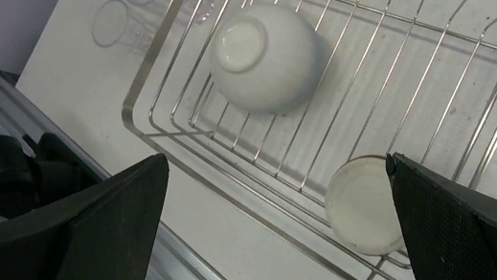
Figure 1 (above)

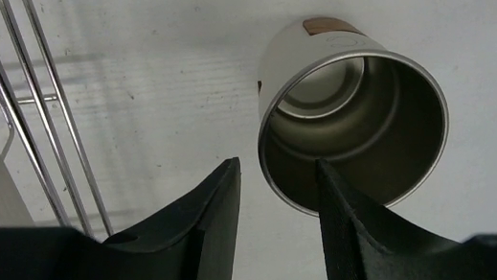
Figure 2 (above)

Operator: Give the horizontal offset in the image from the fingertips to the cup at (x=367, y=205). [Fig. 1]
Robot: right 6 centimeters
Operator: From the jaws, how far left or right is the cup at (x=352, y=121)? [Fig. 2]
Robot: right 4 centimeters
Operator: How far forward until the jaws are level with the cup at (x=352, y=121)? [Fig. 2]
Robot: 5 centimeters
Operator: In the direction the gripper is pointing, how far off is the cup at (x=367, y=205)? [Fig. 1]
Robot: 3 centimeters
